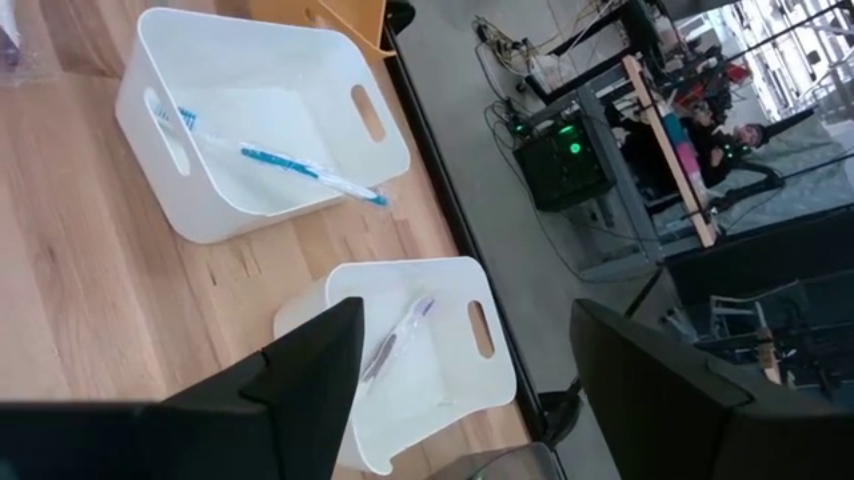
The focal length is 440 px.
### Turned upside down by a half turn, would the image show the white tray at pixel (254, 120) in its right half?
yes

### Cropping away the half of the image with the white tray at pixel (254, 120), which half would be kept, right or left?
right

